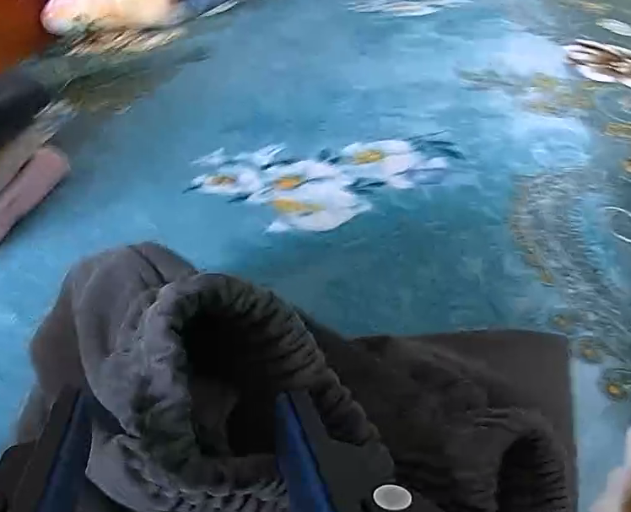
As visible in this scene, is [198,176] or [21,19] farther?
[21,19]

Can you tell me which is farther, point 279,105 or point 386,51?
point 386,51

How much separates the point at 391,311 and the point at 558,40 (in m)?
0.557

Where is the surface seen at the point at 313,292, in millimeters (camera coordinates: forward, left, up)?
(327, 1, -23)

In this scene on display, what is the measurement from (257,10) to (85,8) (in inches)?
14.95

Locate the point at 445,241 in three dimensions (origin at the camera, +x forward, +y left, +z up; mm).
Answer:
(349, -90, 10)

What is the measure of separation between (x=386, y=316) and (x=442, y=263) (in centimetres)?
5.9

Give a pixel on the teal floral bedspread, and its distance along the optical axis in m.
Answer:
(96, 161), 0.519 m

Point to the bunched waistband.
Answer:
(231,330)

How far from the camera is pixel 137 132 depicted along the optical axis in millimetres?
564

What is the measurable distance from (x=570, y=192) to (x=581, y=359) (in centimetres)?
16.3

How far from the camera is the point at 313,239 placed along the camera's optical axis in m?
0.369

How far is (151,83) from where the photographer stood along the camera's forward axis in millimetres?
686

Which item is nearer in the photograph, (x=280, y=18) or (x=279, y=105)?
(x=279, y=105)

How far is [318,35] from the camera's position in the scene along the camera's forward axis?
0.738 meters

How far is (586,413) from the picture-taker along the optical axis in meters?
0.230

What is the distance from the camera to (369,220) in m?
0.377

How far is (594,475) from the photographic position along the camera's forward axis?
20.3 cm

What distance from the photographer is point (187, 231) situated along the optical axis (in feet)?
1.301
